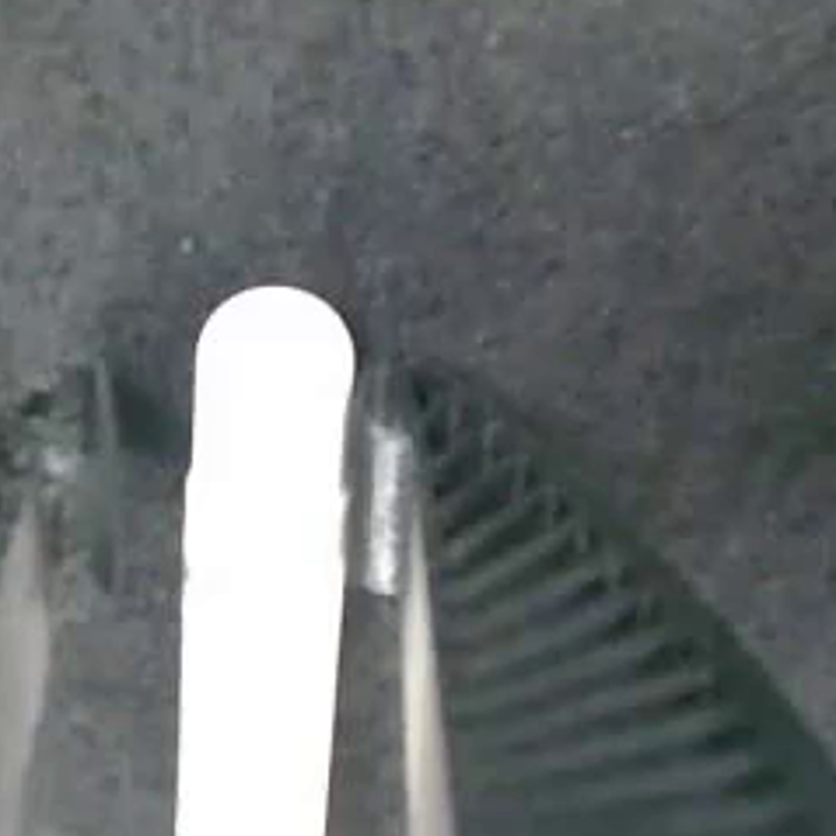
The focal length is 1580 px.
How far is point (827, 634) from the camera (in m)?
0.130
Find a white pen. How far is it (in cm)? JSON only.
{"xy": [267, 578], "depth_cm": 12.0}
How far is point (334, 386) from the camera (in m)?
0.119
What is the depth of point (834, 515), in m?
0.126
